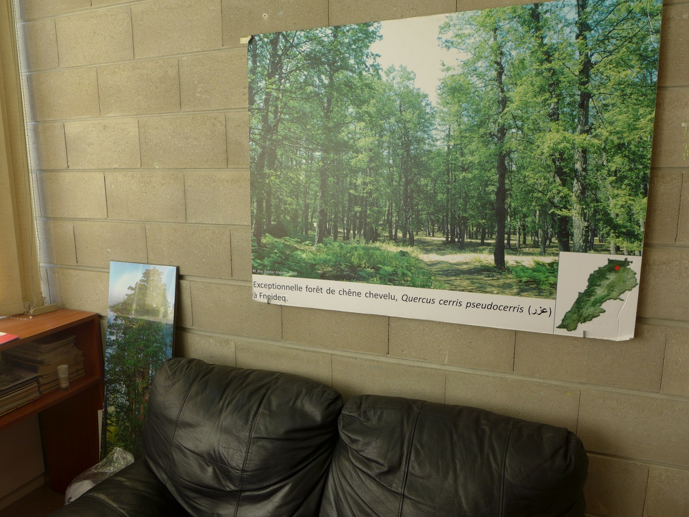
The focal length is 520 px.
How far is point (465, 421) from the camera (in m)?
1.331
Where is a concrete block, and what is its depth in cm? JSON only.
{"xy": [595, 359], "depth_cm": 136.7}
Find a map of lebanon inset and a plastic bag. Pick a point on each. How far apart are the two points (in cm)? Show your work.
Map of lebanon inset: pixel (600, 292), depth ≈ 131.8 cm
Plastic bag: pixel (98, 473), depth ≈ 180.7 cm
Gap across the image ≈ 163.7 cm
Depth gap = 180.7 − 131.8 = 48.9 cm
Straight-line distance = √(gap across the image² + depth gap²) = √(163.7² + 48.9²) = 170.8 cm
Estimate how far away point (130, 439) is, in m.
1.909
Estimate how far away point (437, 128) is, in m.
1.409
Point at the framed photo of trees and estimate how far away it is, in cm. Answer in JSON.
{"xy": [135, 347], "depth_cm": 187.3}
